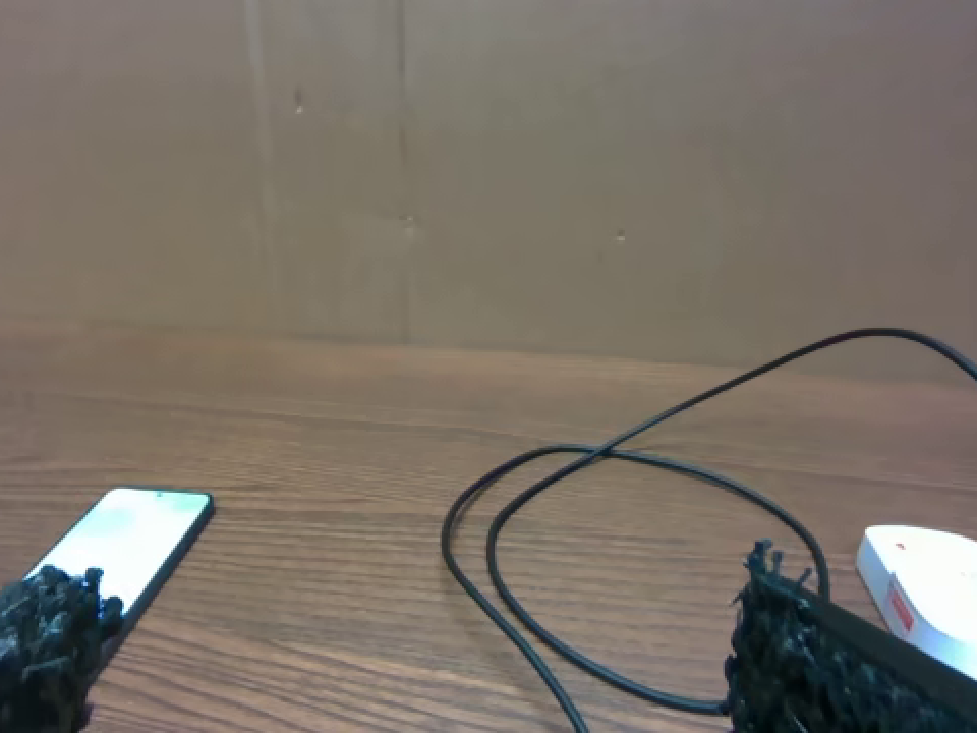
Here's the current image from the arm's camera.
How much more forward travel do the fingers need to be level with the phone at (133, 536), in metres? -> Roughly 0.240 m ahead of the tips.
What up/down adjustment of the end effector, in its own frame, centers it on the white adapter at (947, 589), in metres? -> Go 0.130 m down.
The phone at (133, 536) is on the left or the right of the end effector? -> Easy: left.
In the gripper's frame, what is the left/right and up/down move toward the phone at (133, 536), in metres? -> Go 0.174 m left and 0.185 m down.
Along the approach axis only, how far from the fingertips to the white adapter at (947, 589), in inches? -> Roughly 5.5 in.
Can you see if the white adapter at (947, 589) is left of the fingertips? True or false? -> False.
